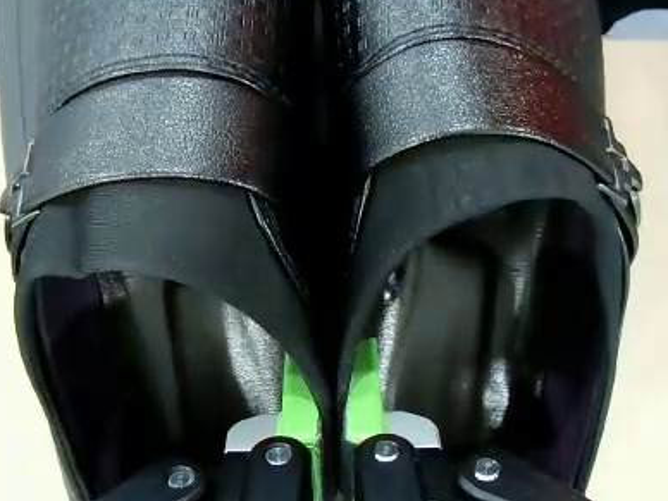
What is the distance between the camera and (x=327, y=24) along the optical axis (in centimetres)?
14.3

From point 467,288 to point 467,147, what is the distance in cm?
4.2

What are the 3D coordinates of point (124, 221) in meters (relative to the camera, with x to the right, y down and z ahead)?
(-0.038, -0.005, 0.108)

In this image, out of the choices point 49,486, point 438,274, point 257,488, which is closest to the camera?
point 257,488

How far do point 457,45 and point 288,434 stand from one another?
0.083 meters

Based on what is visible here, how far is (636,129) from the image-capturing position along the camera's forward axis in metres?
0.326

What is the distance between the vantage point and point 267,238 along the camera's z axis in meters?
0.116

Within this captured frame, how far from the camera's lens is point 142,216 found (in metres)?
0.108

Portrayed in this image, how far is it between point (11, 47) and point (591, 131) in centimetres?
21.2

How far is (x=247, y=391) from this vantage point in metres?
0.145

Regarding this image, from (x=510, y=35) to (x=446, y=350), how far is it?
73 millimetres

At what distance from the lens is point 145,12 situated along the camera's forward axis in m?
0.120

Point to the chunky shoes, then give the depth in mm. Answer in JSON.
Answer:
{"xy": [322, 45], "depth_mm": 145}

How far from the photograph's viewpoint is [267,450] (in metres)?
0.106

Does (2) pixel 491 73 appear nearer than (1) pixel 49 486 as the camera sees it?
Yes

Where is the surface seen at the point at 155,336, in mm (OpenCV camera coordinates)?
(-42, 21, 143)

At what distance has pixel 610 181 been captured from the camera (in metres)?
0.117

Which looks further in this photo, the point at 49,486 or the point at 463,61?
the point at 49,486
